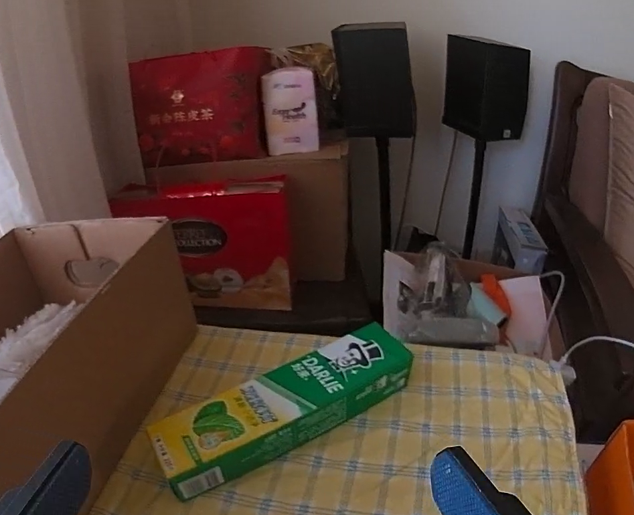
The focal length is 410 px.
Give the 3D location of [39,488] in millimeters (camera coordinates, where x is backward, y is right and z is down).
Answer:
(-65, -61, 50)

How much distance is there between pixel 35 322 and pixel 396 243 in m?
0.868

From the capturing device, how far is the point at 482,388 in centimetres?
36.6

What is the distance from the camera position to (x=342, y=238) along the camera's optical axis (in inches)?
31.47

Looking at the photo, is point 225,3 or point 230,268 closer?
point 230,268

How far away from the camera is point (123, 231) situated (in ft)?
1.271

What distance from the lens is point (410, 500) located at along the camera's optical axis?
0.270 metres

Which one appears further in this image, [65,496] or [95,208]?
[95,208]

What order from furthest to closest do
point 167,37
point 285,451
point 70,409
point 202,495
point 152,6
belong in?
point 167,37 > point 152,6 > point 285,451 > point 202,495 > point 70,409

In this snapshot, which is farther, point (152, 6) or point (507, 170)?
point (507, 170)

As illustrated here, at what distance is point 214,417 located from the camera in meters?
0.293

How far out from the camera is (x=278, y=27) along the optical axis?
0.920 m

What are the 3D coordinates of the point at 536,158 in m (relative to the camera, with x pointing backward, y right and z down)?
(-0.985, 0.598, -0.286)

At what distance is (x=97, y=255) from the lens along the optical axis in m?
0.412

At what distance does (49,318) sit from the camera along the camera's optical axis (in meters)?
0.399

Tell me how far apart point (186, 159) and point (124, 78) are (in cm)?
19.6

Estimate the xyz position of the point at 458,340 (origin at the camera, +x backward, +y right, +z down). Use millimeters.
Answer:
(-608, 223, 123)

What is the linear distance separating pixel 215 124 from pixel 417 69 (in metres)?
0.550

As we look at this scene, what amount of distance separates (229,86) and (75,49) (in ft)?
0.874

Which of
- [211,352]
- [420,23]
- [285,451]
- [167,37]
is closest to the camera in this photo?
[285,451]

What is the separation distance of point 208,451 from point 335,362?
0.134 m

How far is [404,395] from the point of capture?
0.365 m

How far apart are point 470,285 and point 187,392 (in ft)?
1.834
